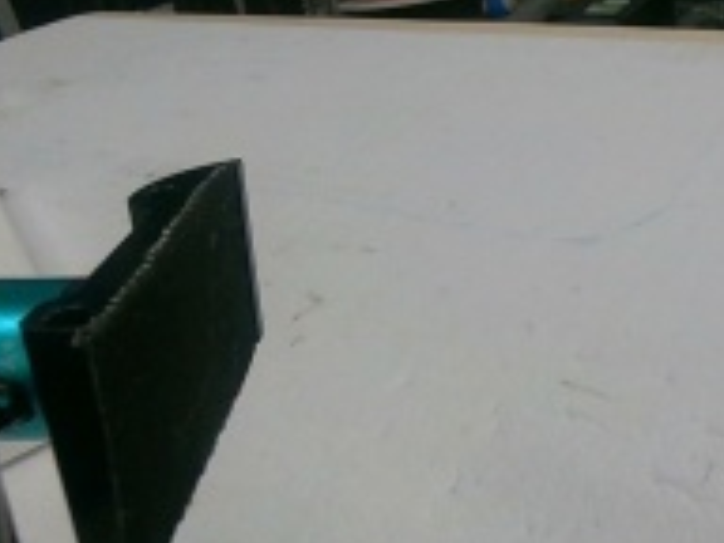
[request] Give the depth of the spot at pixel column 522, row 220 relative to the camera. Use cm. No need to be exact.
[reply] about 28 cm
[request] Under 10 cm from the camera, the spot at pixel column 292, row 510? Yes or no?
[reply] no
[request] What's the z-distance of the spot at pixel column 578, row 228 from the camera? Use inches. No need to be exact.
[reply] about 11 in
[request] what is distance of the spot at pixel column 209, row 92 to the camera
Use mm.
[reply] about 480 mm
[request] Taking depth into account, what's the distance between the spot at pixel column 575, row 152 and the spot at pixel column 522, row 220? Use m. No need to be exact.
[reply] about 0.06 m
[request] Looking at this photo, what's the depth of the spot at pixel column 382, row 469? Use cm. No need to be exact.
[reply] about 20 cm
